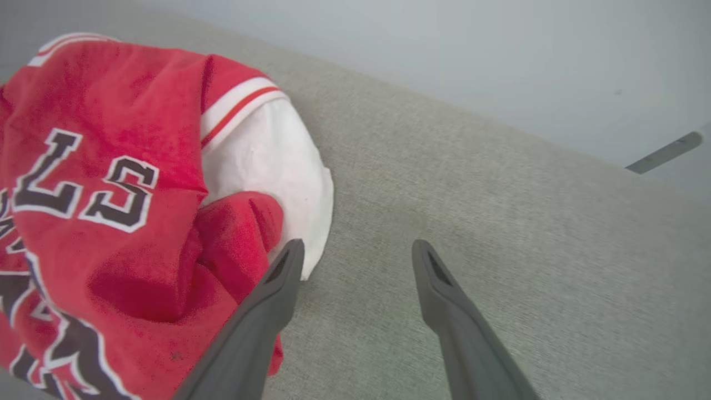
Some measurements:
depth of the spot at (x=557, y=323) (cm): 19.0
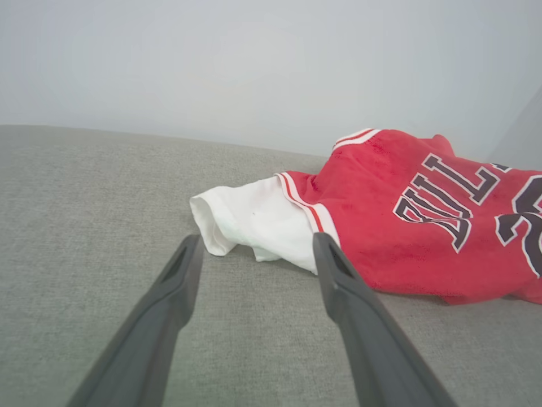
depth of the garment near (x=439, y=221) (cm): 22.2
